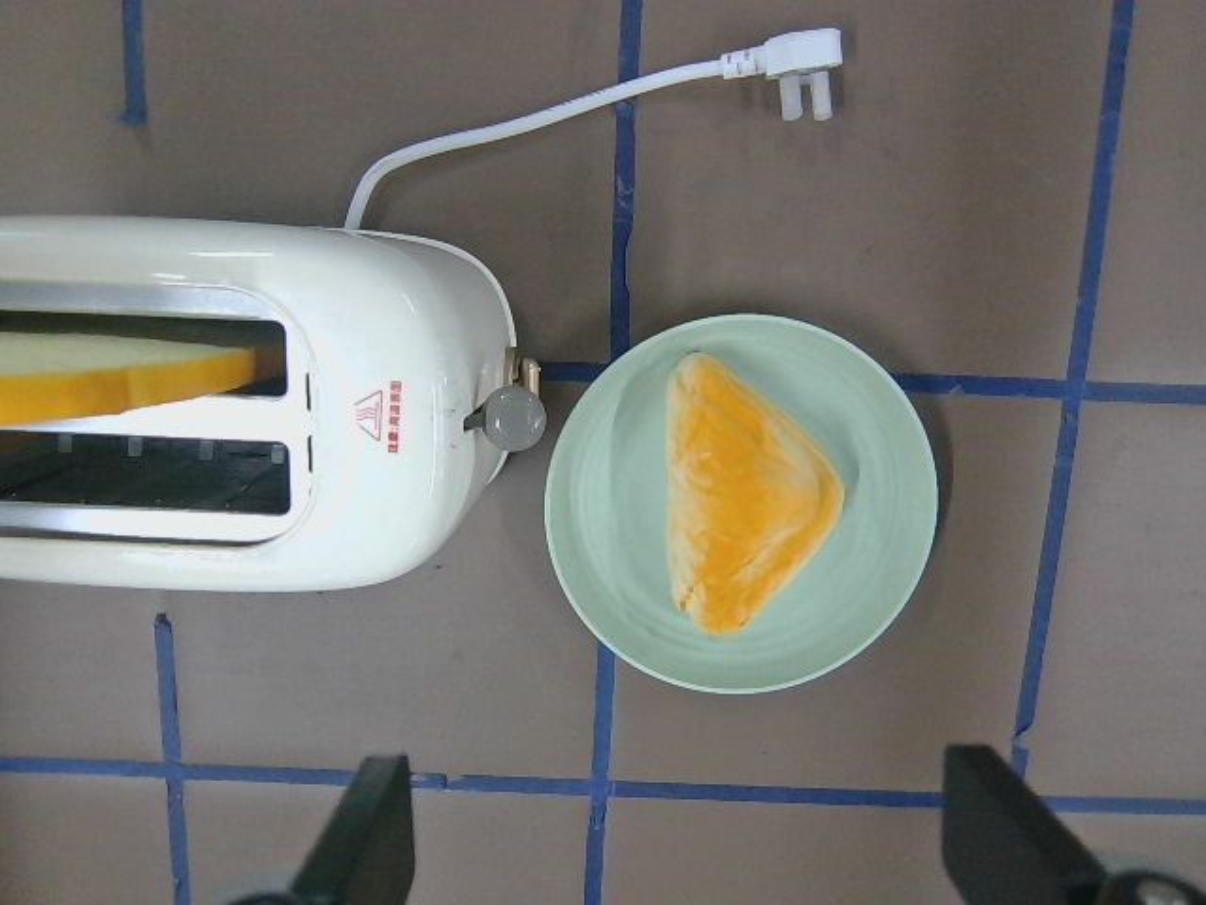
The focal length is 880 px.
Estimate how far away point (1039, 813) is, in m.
0.120
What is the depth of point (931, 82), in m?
0.423
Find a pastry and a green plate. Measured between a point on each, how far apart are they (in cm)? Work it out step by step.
Pastry: at (752, 494), depth ≈ 41.4 cm
Green plate: at (603, 568), depth ≈ 46.5 cm
Offset in the image plane ≈ 8.2 cm
Depth offset = 46.5 - 41.4 = 5.1 cm
Distance = √(offset in the image plane² + depth offset²) = √(8.2² + 5.1²) = 9.7 cm
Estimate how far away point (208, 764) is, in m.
0.499
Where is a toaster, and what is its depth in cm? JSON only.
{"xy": [247, 404], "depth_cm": 30.0}
